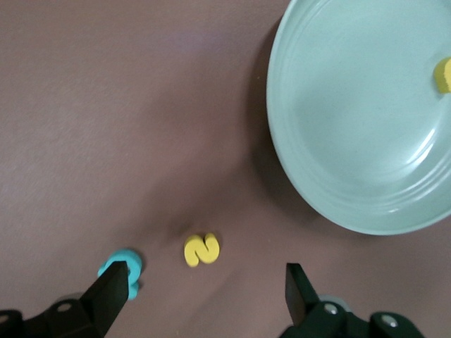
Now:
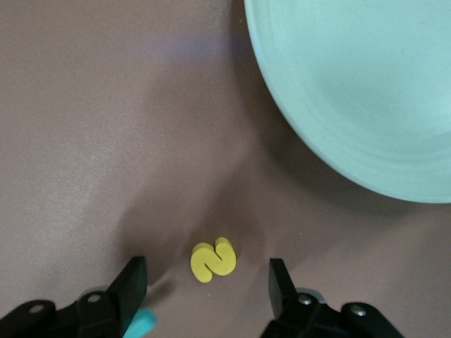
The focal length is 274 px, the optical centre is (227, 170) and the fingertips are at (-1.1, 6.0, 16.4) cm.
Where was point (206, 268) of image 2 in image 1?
[195, 255]
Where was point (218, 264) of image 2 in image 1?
[205, 253]
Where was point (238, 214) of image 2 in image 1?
[226, 217]
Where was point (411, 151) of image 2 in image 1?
[356, 194]
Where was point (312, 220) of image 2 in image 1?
[279, 231]
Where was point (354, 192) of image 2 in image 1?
[312, 216]
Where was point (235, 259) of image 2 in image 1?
[218, 251]
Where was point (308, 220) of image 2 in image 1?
[276, 230]
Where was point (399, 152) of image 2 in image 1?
[348, 193]
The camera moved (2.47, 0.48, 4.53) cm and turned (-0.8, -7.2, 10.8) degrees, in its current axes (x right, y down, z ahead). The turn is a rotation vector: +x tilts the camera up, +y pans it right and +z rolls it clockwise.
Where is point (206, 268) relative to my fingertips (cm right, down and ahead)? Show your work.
In image 1: (195, 255)
Lens distortion: small
Corrected for the turn = (195, 255) rotated by (0.8, 7.2, -10.8) degrees = (245, 252)
Shift in x = 245 - 206 = 39 px
Pixels from centre = 245 - 227 = 18 px
Depth = (focal length × move right - pixels from centre × move ahead) / shift = (274 × 2.47 - 18 × 4.53) / 39 = (676.78 - 81.54) / 39 = 595.24 / 39 = 15.3 cm
Right of the camera = (x - centre x) × depth / focal length = (206 - 227) × 15.3 / 274 = -1.2 cm
Down from the camera = (y - centre y) × depth / focal length = (268 - 170) × 15.3 / 274 = 5.5 cm
From the fingertips = (right, down, depth) - fingertips = (-1.2, 5.5, 15.3) - (-1.1, 6.0, 16.4) = (-0.1, -0.5, -1.1) cm
Would the fingertips close on that exact spot? yes
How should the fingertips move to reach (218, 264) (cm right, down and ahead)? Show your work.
In image 1: (205, 253)
Lens distortion: small
Corrected for the turn = (205, 253) rotated by (0.8, 7.2, -10.8) degrees = (255, 248)
Shift in x = 255 - 218 = 37 px
Pixels from centre = 255 - 227 = 28 px
Depth = (focal length × move right - pixels from centre × move ahead) / shift = (274 × 2.47 - 28 × 4.53) / 37 = (676.78 - 126.84) / 37 = 549.94 / 37 = 14.9 cm
Right of the camera = (x - centre x) × depth / focal length = (218 - 227) × 14.9 / 274 = -0.5 cm
Down from the camera = (y - centre y) × depth / focal length = (264 - 170) × 14.9 / 274 = 5.1 cm
From the fingertips = (right, down, depth) - fingertips = (-0.5, 5.1, 14.9) - (-1.1, 6.0, 16.4) = (0.6, -0.9, -1.5) cm
Would the fingertips close on that exact spot? yes
